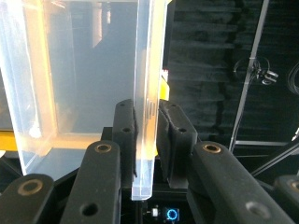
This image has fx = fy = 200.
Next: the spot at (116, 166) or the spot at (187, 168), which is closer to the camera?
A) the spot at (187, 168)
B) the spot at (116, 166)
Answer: B)
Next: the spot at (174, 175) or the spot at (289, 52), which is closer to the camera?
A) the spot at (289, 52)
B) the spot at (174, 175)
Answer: B)
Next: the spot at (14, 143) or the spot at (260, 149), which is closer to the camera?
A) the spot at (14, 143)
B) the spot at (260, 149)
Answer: A)
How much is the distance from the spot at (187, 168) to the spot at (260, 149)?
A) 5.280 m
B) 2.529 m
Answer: B)
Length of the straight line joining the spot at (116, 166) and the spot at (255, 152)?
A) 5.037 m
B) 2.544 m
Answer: B)
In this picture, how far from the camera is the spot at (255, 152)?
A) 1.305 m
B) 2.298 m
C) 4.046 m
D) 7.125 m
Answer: B)
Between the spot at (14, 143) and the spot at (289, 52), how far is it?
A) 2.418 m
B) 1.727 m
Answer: A)
